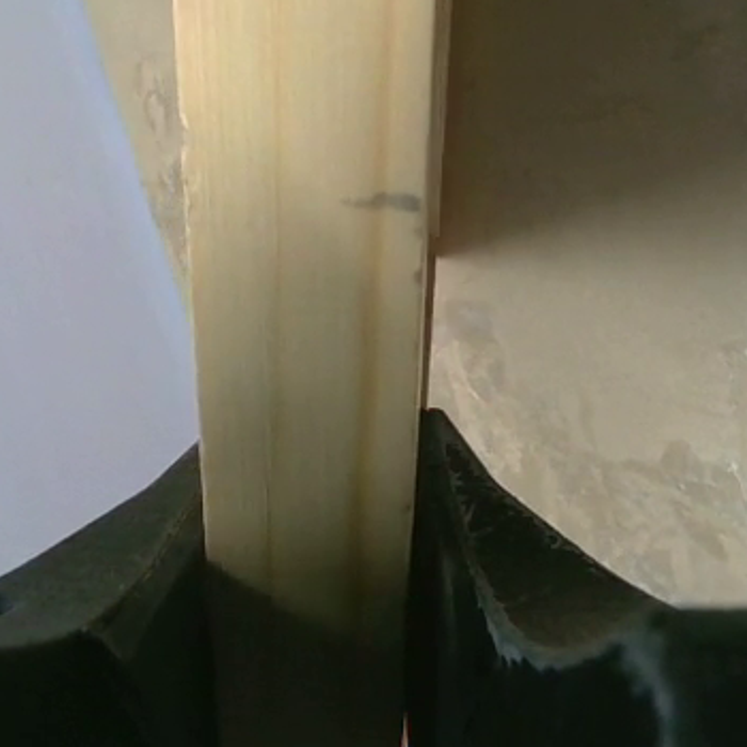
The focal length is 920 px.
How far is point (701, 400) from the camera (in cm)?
34.0
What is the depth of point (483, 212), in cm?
40.4
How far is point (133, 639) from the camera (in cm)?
6.2
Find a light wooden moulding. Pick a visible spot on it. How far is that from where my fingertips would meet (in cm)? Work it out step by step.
Where the fingertips would meet: pixel (338, 435), depth: about 14.8 cm
Light wooden moulding: pixel (314, 186), depth: about 7.9 cm
Forward = object depth - fingertip depth = 7.9 - 14.8 = -6.9 cm
Right of the fingertips: about 0.2 cm
Down from the fingertips: about -3.3 cm
Distance = sqrt(forward^2 + right^2 + down^2) = sqrt((-6.9)^2 + 0.2^2 + (-3.3)^2) = 7.7 cm
